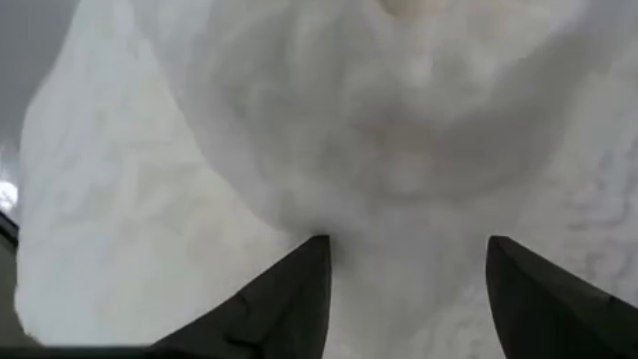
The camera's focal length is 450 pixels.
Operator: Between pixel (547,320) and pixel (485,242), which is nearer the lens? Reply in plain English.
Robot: Comparing pixel (485,242) with pixel (547,320), the nearer to the camera is pixel (547,320).
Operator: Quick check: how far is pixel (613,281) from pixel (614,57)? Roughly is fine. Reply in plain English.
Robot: The straight-line distance between pixel (613,281) and pixel (614,57) is 76 millimetres.
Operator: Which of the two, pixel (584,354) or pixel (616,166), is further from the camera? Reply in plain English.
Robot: Of pixel (584,354) and pixel (616,166), the one sitting further away is pixel (616,166).
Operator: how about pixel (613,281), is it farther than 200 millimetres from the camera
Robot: no
